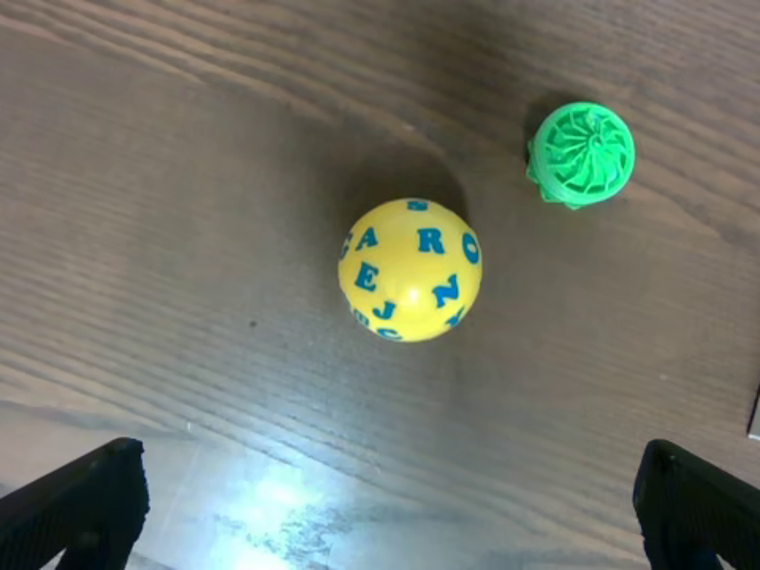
Find the true width of the round green ribbed toy at <581, 148>. Report lengths in centimeters. A rough figure will do. Return JSON.
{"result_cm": 5}
